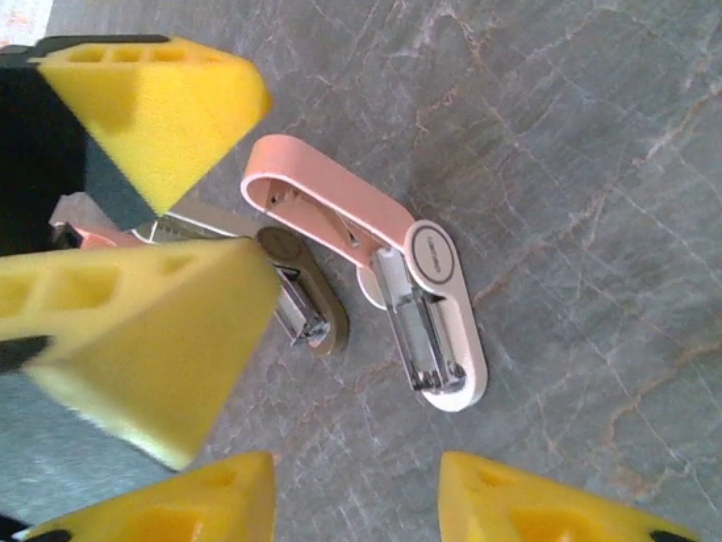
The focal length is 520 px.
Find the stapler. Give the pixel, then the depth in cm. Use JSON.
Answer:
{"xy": [434, 254], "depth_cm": 17.6}

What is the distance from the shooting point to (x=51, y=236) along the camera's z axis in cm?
16.1

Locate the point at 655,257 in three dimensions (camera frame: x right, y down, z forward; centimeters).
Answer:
(7.9, -0.4, 13.8)

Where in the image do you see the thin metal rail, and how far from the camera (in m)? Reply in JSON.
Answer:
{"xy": [305, 300], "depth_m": 0.232}

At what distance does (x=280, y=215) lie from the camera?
0.537 feet

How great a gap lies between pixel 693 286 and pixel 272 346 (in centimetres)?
20.2

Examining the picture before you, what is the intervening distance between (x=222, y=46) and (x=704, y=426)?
291 mm

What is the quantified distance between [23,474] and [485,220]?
0.14 metres

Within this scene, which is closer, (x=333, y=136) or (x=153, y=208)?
(x=153, y=208)

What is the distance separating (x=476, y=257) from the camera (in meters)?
0.18

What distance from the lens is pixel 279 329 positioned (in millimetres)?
273

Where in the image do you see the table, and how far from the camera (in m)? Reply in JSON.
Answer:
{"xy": [614, 169], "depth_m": 0.144}

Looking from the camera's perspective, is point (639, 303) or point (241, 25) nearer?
point (639, 303)

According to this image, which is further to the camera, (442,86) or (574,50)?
(442,86)

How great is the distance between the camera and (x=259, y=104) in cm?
15.7

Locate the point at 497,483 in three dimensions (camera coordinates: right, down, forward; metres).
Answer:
(0.021, 0.032, 0.077)

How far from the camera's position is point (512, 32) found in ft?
0.54

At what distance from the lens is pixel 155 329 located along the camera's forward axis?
0.257 ft

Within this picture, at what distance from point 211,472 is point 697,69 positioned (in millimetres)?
144

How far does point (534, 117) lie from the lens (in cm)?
16.1
